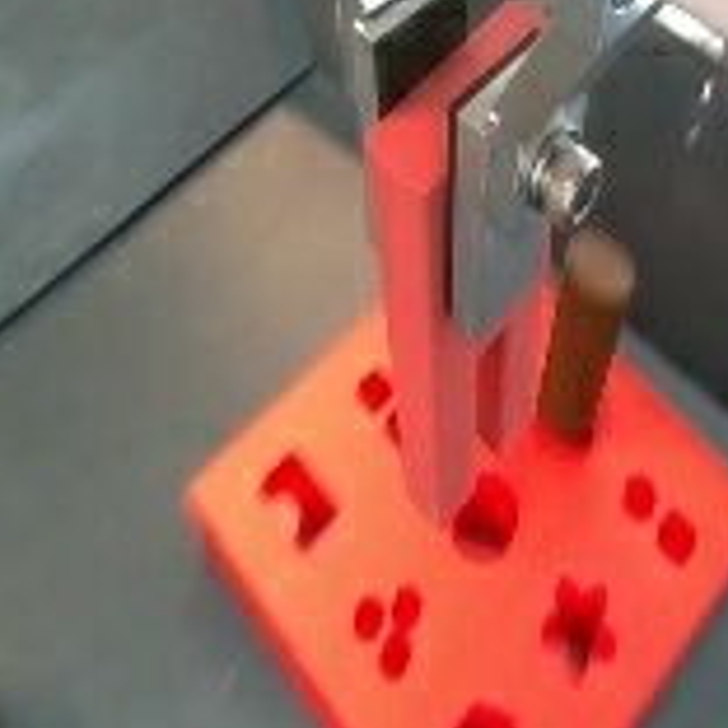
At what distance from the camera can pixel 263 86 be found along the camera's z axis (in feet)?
2.02

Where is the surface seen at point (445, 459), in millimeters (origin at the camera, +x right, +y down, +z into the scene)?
(20, 18, 178)

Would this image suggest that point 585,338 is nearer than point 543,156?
No

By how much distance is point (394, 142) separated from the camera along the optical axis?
0.13m

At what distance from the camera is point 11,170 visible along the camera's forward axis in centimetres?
53.0

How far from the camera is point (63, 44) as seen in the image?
54.5 centimetres

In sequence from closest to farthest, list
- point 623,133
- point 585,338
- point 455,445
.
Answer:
1. point 455,445
2. point 585,338
3. point 623,133

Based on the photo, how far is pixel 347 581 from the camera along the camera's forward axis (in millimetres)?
380

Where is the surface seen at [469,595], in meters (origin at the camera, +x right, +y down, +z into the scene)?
(0.055, 0.090, 0.373)

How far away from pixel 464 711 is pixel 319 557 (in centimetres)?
9.6

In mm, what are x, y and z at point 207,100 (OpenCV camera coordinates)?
(-123, -157, 593)

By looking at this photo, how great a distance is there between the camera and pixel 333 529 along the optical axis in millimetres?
393

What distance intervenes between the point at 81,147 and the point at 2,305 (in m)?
0.10

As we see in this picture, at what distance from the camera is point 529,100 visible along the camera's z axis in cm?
11.5

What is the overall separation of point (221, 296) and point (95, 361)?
9.2cm

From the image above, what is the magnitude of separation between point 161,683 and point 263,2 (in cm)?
41.3

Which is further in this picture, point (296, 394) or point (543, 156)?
point (296, 394)

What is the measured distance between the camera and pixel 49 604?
437 millimetres

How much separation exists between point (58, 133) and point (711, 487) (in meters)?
0.47

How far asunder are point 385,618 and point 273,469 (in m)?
0.09

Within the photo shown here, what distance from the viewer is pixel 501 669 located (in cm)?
35.5

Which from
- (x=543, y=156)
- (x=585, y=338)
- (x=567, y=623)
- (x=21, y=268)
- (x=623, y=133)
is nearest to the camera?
(x=543, y=156)
